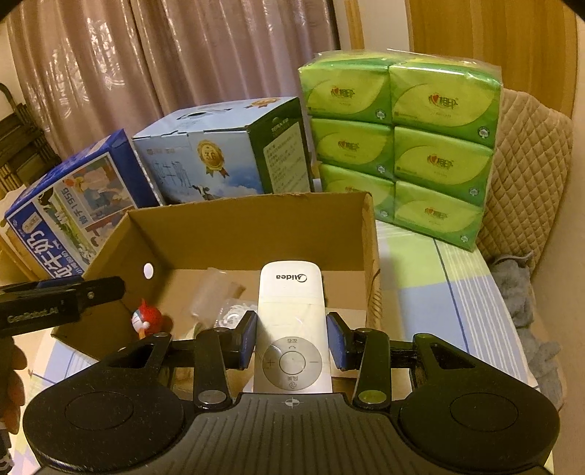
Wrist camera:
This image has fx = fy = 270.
Measured from the camera, the grey cloth at (523, 292) is 48 centimeters away.
Measured from the camera, the white Midea remote at (291, 329) is 13 centimeters away.
Measured from the camera, point (80, 185) is 31 centimeters away.
Measured from the camera, the green tissue multipack at (402, 143) is 30 centimeters away.
Measured from the camera, the checked cloth at (457, 292) is 30 centimeters away.
Measured from the camera, the open cardboard box at (256, 227) is 32 centimeters away.
